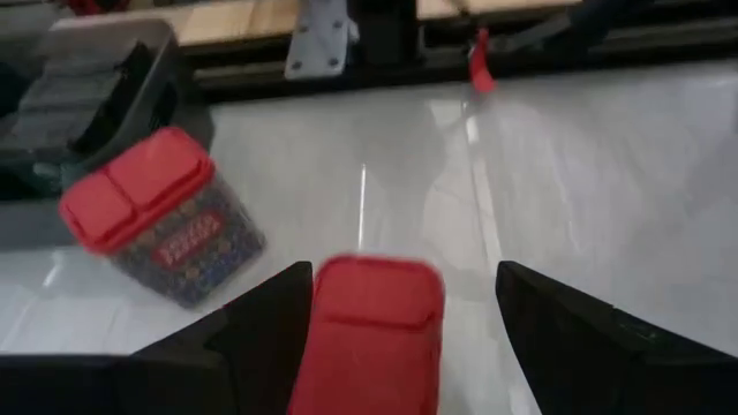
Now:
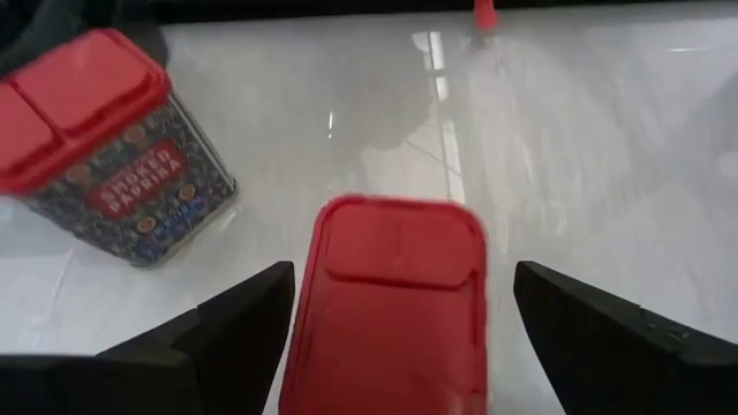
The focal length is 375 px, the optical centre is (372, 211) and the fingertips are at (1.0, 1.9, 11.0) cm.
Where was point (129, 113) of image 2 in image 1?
[184, 191]
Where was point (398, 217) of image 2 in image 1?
[376, 273]
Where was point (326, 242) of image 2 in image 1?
[322, 291]
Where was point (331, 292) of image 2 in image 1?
[323, 330]
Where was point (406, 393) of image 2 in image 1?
[373, 407]
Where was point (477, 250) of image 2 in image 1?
[436, 298]
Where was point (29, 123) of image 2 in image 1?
[115, 202]
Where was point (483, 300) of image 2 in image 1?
[439, 335]
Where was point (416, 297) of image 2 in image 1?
[385, 334]
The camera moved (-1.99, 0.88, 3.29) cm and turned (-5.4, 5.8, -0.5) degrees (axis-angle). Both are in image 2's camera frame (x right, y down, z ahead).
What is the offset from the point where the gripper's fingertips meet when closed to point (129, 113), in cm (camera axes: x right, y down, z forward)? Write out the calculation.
Match in image 1: (184, 191)
Lens distortion: small
With the camera's turn undone = (184, 191) rotated by (5.4, -5.8, 0.5) degrees = (132, 151)
Disparity in y = 151 − 113 = 38 px
Pixels from centre = 151 − 211 = -60 px
Depth = (focal length × move down − pixels from centre × move ahead) / disparity = (375 × 0.88 − (-60) × 3.29) / 38 = (330 − (-197.4)) / 38 = 527.4 / 38 = 13.9 cm
Right of the camera = (x − centre x) × depth / focal length = (129 − 372) × 13.9 / 375 = -9.0 cm
Down from the camera = (y − centre y) × depth / focal length = (113 − 211) × 13.9 / 375 = -3.6 cm
Offset = (right, down, depth) − fingertips = (-9.0, -3.6, 13.9) − (1.0, 1.9, 11.0) = (-10.0, -5.5, 2.9) cm
Would closing now pinch that exact spot? no
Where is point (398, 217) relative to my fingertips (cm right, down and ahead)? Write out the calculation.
Match in image 1: (376, 273)
Lens distortion: small
With the camera's turn undone = (376, 273) rotated by (5.4, -5.8, 0.5) degrees = (338, 237)
Disparity in x = 338 − 398 = -60 px
Pixels from centre = 338 − 372 = -34 px
Depth = (focal length × move right − pixels from centre × move ahead) / disparity = (375 × (-1.99) − (-34) × 3.29) / (-60) = (-746.25 − (-111.86)) / (-60) = -634.39 / (-60) = 10.6 cm
Right of the camera = (x − centre x) × depth / focal length = (398 − 372) × 10.6 / 375 = 0.7 cm
Down from the camera = (y − centre y) × depth / focal length = (217 − 211) × 10.6 / 375 = 0.2 cm
Offset = (right, down, depth) − fingertips = (0.7, 0.2, 10.6) − (1.0, 1.9, 11.0) = (-0.3, -1.7, -0.4) cm
Would closing now pinch that exact spot? maybe
